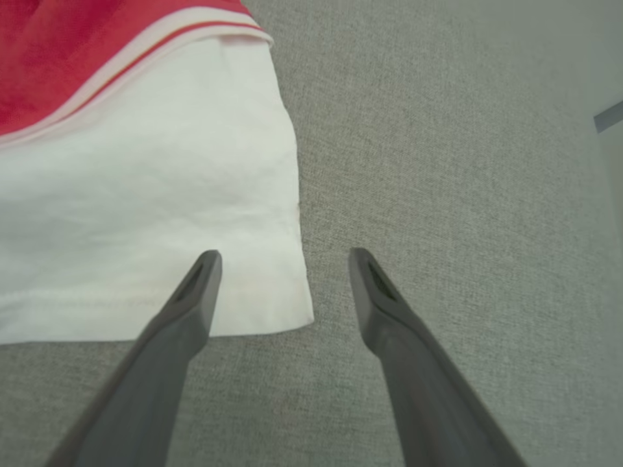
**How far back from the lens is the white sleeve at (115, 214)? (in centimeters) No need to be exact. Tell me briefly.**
Somewhere near 9cm.

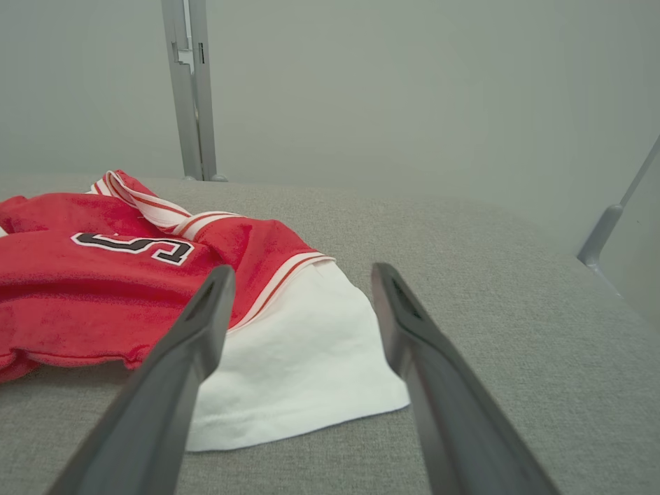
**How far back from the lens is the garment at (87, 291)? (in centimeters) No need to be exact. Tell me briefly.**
Somewhere near 18cm.

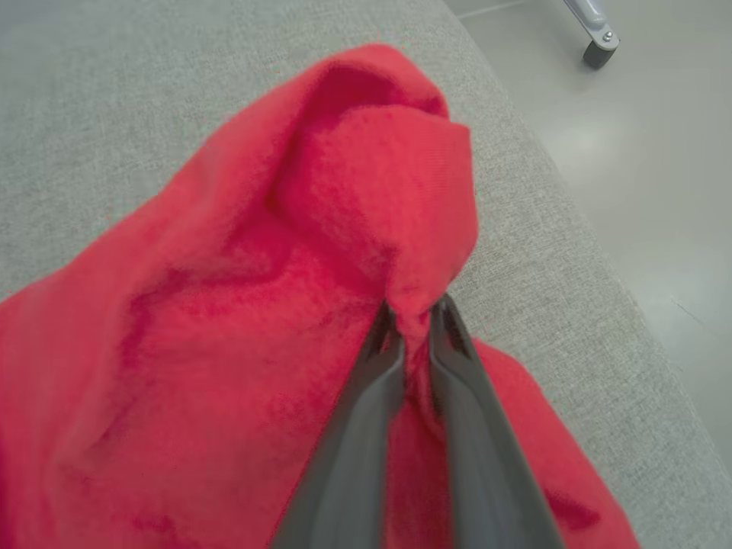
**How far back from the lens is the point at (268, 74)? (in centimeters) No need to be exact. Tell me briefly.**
Somewhere near 20cm.

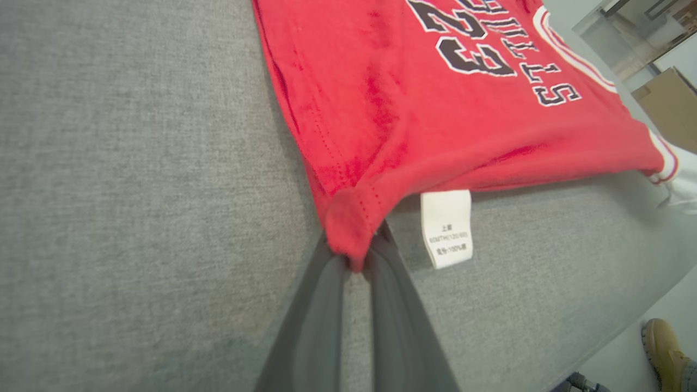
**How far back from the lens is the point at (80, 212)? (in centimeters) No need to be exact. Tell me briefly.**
Somewhere near 8cm.

